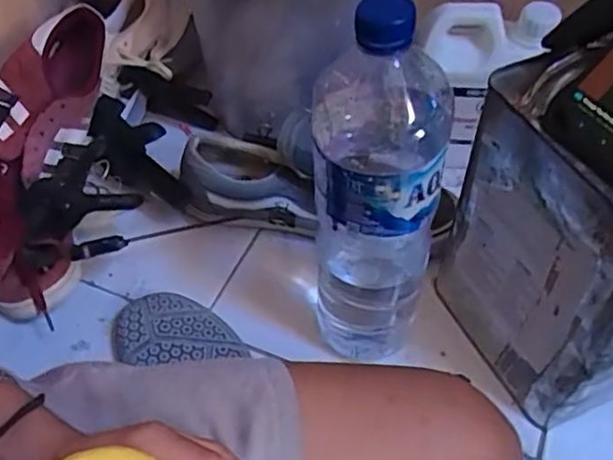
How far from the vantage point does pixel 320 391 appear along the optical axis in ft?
1.281

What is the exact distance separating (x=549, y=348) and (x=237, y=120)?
42.3 cm

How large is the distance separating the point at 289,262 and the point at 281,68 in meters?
0.249

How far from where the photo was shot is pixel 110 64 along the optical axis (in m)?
0.721

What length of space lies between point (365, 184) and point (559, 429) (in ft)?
0.931

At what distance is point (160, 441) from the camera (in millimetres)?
279

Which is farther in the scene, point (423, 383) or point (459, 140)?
point (459, 140)

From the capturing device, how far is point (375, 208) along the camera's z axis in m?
0.402

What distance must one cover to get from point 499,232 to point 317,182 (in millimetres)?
169

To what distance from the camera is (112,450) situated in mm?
259

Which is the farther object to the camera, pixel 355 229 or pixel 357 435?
pixel 355 229

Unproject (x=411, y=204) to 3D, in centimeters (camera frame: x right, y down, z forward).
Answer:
(6.5, -1.6, 40.7)

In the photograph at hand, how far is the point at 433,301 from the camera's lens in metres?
0.614

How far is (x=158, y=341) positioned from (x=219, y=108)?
303mm

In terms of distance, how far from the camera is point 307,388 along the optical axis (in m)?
0.394

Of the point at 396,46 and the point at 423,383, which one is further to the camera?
the point at 423,383

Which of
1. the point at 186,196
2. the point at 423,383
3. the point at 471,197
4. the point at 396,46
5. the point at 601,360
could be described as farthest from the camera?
the point at 186,196

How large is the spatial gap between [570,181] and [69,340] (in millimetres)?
427

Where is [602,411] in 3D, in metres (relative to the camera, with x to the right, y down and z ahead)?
(0.239, 0.147, 0.539)

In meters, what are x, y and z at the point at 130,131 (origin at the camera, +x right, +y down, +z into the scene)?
(-0.170, -0.096, 0.618)

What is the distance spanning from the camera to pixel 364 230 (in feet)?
1.381

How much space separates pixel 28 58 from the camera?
60.7 cm

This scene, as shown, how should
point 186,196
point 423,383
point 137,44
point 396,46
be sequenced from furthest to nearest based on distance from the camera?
point 137,44 → point 186,196 → point 423,383 → point 396,46
